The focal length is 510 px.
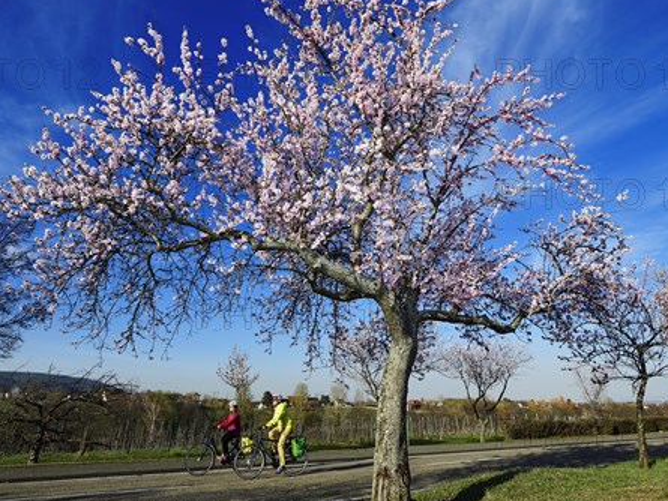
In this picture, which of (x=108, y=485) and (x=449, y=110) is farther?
(x=108, y=485)

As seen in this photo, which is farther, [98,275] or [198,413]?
[198,413]

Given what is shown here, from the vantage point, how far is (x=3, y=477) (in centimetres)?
1482

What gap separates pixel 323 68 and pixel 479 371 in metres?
36.5

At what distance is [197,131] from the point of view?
932 cm

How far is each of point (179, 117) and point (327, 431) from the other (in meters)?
29.4

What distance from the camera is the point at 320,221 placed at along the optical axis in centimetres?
877

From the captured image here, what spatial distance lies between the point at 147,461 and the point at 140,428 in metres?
8.47

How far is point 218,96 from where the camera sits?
9810 millimetres

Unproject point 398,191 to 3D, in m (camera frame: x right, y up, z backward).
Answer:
(1.21, 1.12, -9.40)

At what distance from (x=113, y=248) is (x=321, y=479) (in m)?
8.88

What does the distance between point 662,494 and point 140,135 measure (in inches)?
489

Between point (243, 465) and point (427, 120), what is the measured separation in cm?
1143

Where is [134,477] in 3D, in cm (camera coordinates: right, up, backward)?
(-579, -658, -1496)

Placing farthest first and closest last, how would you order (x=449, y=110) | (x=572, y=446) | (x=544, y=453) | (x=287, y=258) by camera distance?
(x=572, y=446)
(x=544, y=453)
(x=287, y=258)
(x=449, y=110)

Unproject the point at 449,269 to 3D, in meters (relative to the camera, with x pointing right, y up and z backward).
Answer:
(2.30, -0.36, -9.99)

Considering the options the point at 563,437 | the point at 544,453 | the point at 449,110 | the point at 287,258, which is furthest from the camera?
the point at 563,437

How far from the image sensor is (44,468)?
17.2m

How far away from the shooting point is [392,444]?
8.78m

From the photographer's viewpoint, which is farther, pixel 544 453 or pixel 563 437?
pixel 563 437

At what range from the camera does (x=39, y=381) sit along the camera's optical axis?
20366 millimetres

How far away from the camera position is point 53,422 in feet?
66.5

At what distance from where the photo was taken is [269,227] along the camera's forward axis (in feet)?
30.1
